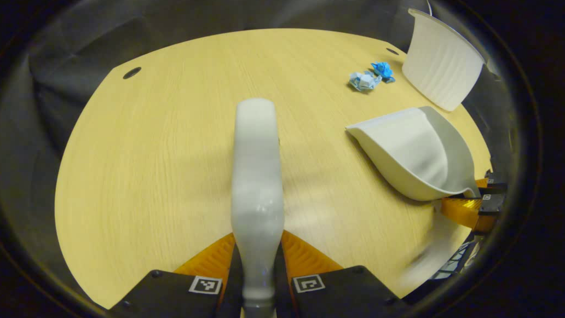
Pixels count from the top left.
Out of point (x=301, y=274) and the wooden table at (x=151, y=161), closest to the camera is point (x=301, y=274).
Of point (x=342, y=30) and point (x=223, y=71), the one farther from the camera is point (x=342, y=30).
The Euclidean distance from the wooden table at (x=151, y=161) to point (x=164, y=39) measures 47.9 centimetres.
The distance from point (x=190, y=33) to point (x=395, y=92) is 57.9 centimetres.
The distance separating point (x=292, y=134) and point (x=301, y=274) is roughly 16.6 centimetres.
